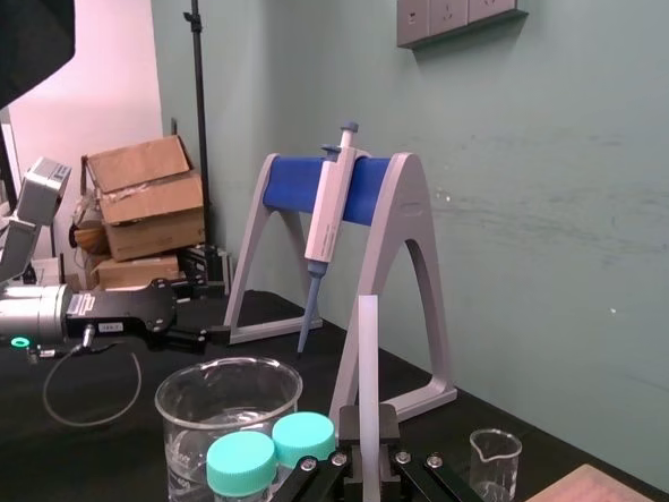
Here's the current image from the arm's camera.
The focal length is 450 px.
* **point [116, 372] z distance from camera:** 0.564m
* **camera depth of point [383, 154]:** 0.981m
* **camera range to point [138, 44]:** 2.340m
